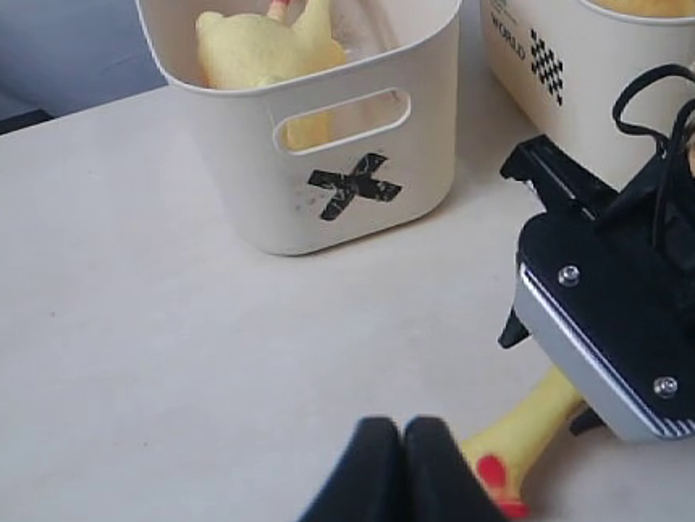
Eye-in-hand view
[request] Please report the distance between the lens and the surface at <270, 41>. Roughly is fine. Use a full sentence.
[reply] The range from the camera to the surface at <270, 41> is 20 in.
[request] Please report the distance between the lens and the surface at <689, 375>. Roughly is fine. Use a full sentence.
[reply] The range from the camera to the surface at <689, 375> is 10 in.
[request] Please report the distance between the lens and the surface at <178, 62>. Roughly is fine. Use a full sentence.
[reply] The range from the camera to the surface at <178, 62> is 19 in.
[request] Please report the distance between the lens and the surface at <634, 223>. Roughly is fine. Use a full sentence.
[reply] The range from the camera to the surface at <634, 223> is 11 in.
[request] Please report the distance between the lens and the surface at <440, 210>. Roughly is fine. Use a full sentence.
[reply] The range from the camera to the surface at <440, 210> is 21 in.
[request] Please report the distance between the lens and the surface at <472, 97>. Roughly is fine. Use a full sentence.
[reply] The range from the camera to the surface at <472, 97> is 24 in.
